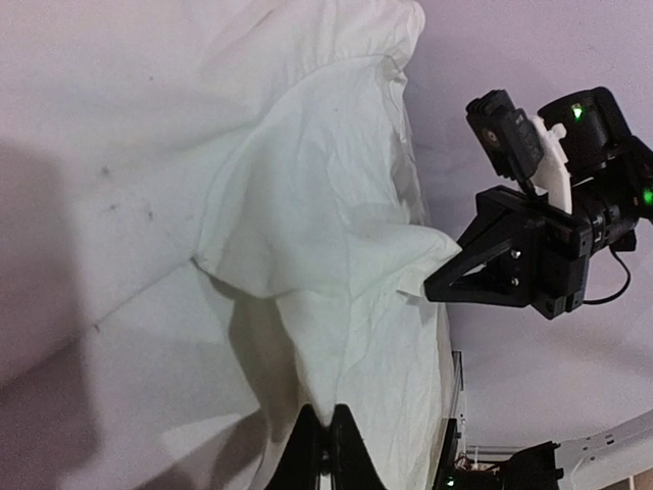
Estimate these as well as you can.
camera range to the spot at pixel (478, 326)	18 inches
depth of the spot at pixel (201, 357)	3 inches
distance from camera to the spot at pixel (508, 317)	17 inches
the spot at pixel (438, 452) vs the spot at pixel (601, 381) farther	The spot at pixel (601, 381)
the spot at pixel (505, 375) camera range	19 inches
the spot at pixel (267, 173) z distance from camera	4 inches
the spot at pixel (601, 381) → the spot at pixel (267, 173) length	25 inches
